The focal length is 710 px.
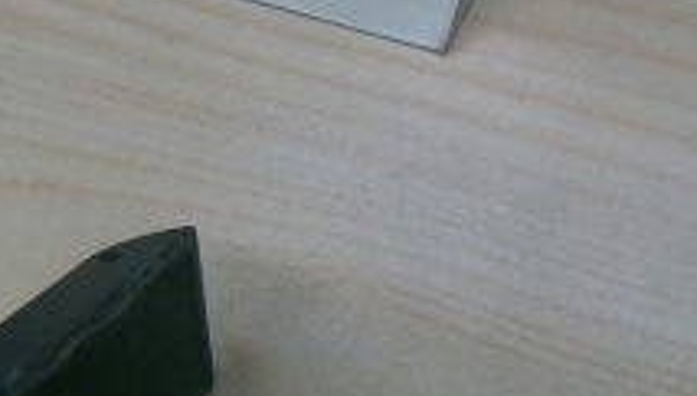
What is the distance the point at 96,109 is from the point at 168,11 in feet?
0.077

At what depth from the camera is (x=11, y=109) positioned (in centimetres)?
13.3

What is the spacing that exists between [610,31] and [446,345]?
0.215 ft

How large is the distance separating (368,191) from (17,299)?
2.14 inches

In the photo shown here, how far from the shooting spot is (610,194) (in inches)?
4.26

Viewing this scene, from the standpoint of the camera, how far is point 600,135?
0.373ft

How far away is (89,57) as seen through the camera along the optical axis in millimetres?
137

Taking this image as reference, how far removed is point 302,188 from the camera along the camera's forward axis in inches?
4.62

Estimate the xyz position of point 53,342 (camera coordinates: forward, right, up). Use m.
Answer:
(0.064, -0.024, -0.012)

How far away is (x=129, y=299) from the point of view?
7.1 centimetres

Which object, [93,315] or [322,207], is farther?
[322,207]

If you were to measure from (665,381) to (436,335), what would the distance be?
0.033 metres

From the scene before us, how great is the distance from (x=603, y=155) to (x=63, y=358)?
84mm

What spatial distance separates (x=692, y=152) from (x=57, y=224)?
0.102 meters

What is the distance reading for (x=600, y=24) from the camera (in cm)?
12.5

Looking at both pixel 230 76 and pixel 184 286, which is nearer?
pixel 184 286

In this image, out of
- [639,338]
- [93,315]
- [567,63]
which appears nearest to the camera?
[93,315]

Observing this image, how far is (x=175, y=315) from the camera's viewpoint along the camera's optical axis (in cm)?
7.9

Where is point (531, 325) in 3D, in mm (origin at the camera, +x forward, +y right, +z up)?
(100, 27, -19)

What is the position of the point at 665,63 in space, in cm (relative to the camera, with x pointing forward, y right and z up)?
(11.9, 5.6, 2.4)

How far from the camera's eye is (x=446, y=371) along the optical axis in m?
0.099

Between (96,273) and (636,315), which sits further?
(636,315)

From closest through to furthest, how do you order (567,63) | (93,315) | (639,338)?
(93,315) < (639,338) < (567,63)
